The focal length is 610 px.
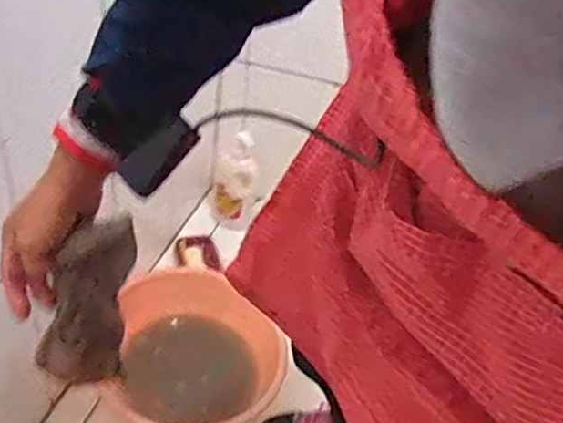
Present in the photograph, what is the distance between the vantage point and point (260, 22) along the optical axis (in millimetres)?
438

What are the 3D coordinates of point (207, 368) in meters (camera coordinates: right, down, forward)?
(-0.145, 0.304, 1.181)

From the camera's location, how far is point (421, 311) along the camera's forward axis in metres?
0.431

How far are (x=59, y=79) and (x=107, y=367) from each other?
44.3 centimetres

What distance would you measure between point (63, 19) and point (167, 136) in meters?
0.423

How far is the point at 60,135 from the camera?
1.537 ft

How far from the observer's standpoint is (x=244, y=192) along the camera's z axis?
4.796 ft

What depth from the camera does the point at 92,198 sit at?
499 millimetres

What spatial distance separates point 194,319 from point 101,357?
69.6cm

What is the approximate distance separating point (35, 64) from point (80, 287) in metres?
0.388

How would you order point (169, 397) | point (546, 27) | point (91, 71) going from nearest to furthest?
point (546, 27), point (91, 71), point (169, 397)

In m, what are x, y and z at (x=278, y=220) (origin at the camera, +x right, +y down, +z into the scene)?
(-0.004, 0.009, 0.629)

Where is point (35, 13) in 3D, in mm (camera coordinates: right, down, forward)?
(-308, -249, 731)

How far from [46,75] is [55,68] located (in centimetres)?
1.8

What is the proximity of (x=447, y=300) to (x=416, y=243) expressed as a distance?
4.5cm

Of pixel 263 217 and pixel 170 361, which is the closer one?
pixel 263 217

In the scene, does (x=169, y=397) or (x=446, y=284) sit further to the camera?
(x=169, y=397)

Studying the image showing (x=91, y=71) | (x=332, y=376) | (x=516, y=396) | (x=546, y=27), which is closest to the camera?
(x=546, y=27)

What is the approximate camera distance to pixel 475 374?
0.420 metres

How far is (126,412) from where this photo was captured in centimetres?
111.4

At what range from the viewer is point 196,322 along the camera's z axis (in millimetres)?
1237

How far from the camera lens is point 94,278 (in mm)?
515

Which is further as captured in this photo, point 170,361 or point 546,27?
point 170,361
